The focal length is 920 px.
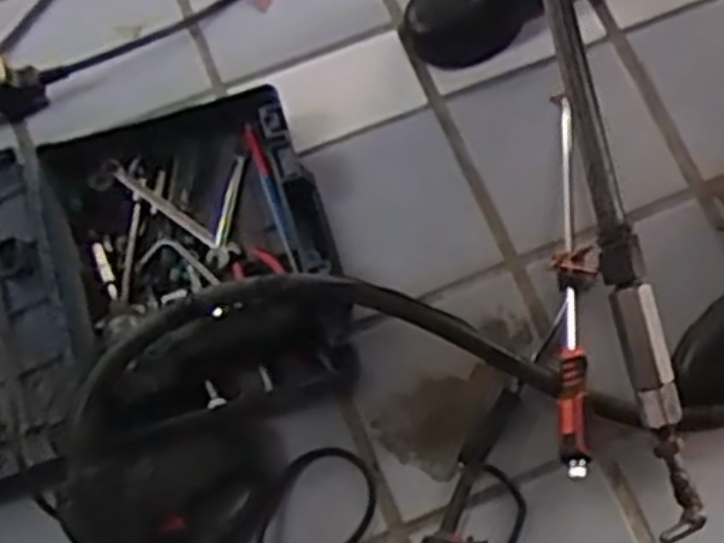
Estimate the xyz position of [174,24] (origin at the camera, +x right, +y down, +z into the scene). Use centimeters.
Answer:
(-20.6, -27.6, 116.8)

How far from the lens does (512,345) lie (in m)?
0.93

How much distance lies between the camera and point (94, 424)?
34.16 inches

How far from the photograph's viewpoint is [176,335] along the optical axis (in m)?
0.91

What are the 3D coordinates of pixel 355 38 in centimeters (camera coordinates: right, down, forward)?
(0.0, -25.8, 110.9)

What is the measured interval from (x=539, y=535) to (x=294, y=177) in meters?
0.44

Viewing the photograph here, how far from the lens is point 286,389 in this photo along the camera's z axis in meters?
0.91

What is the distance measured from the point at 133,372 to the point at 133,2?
1.635 ft

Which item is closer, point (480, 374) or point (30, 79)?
point (480, 374)

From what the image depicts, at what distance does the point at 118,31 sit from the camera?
1.17 m

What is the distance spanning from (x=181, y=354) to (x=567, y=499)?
39.3 cm

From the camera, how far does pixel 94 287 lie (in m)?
1.00

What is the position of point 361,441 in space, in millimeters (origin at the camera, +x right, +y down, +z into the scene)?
(0, 170, 908)

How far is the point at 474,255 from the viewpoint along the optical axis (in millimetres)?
985

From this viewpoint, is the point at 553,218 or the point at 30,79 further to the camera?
the point at 30,79

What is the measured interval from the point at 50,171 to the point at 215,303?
0.25 metres

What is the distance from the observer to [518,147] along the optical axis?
3.364ft

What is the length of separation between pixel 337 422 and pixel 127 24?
552 mm

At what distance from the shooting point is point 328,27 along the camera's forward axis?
1129 millimetres

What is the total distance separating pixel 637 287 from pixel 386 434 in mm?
457
